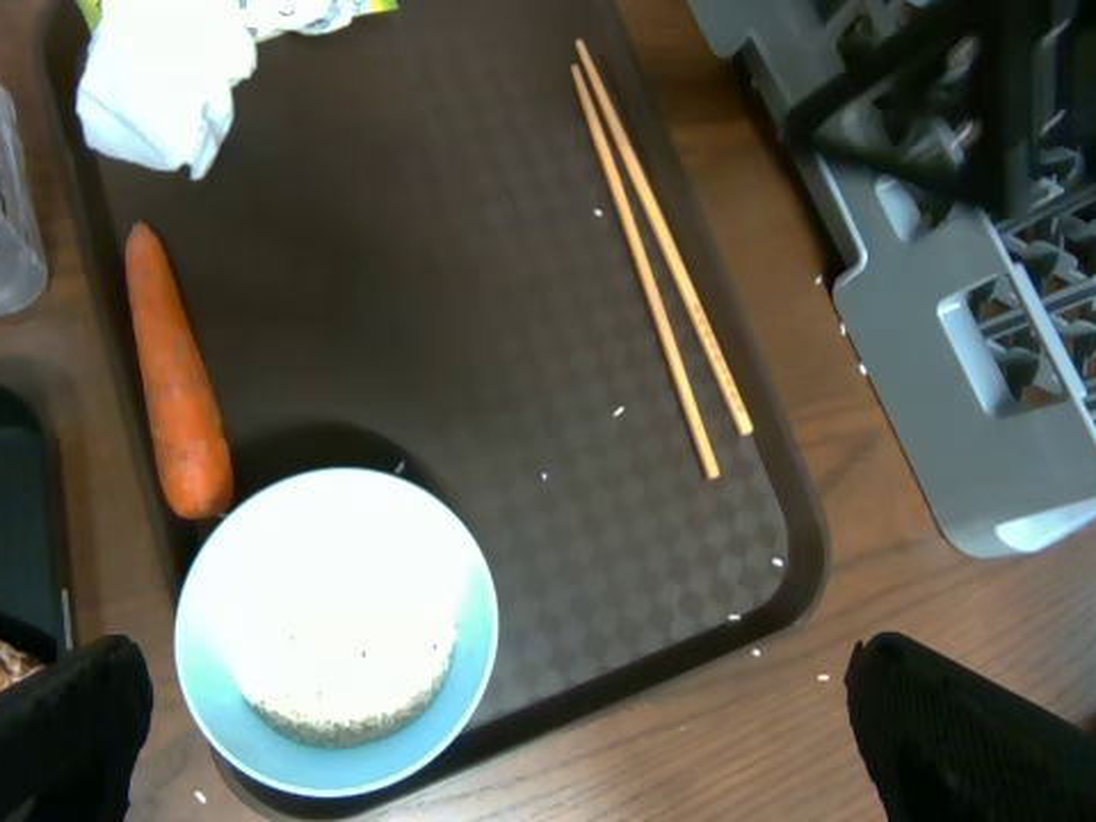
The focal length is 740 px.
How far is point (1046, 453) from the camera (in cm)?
33.8
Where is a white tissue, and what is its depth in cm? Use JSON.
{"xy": [170, 55], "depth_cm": 34.3}
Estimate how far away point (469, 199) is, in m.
0.386
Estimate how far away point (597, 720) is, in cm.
32.7
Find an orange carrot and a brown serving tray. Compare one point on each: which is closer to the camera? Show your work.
Orange carrot: pixel (195, 469), depth ~ 30.1 cm
Brown serving tray: pixel (393, 238), depth ~ 37.2 cm
Comparison: 30.1 < 37.2
Closer: orange carrot
